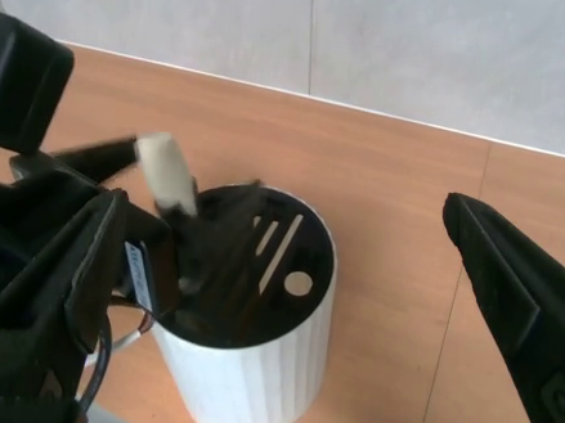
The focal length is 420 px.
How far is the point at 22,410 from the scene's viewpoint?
0.194ft

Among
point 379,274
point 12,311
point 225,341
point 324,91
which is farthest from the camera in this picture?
point 324,91

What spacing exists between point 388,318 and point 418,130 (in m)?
0.337

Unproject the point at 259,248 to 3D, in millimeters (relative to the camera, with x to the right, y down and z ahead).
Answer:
(-19, 30, 339)

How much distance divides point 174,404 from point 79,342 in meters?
0.362

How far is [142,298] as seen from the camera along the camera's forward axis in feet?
0.816

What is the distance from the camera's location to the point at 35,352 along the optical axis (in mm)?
71

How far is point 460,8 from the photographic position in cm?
53.7

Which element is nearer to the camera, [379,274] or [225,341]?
[225,341]

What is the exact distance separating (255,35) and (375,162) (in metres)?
0.286

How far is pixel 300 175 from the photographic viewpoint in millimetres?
627

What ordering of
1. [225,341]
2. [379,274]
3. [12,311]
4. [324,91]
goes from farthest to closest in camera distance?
[324,91] → [379,274] → [225,341] → [12,311]

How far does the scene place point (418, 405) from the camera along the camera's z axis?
0.395m

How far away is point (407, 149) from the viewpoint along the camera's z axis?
653 mm

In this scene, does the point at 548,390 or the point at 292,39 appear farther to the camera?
the point at 292,39

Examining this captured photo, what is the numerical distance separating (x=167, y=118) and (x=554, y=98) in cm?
58.9

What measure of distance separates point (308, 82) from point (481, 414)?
1.747 feet

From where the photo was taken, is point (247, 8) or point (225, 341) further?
point (247, 8)

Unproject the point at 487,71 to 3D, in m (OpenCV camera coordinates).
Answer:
(0.273, -0.188, 0.577)

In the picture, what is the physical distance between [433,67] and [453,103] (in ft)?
0.212

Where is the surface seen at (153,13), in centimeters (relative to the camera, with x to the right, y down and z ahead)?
(-23.1, -35.6, 73.9)

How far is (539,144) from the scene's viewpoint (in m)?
0.619

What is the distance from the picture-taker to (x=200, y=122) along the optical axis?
73.1cm
